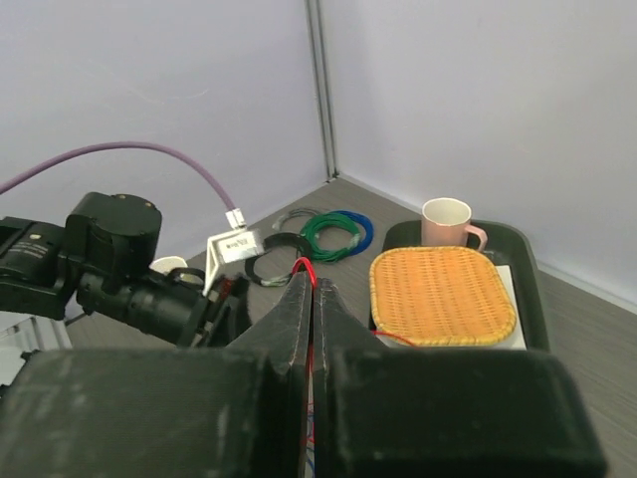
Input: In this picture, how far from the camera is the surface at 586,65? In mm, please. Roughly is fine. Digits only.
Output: 527
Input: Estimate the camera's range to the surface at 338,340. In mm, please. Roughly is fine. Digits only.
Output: 84
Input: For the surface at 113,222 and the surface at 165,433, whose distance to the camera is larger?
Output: surface at 113,222
